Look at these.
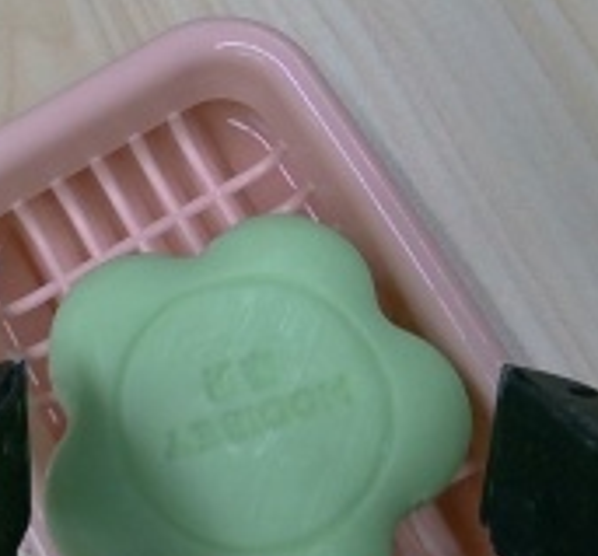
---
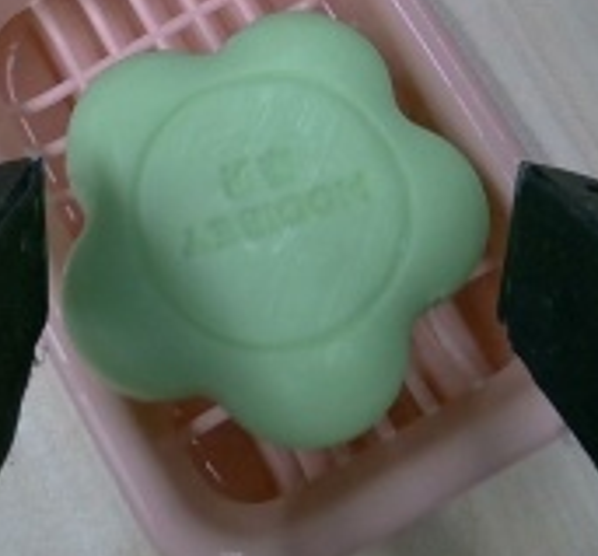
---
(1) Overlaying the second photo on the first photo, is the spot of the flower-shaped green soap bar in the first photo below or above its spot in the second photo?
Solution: Below
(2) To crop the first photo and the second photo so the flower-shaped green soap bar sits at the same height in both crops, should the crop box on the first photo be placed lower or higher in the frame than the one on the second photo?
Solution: Lower
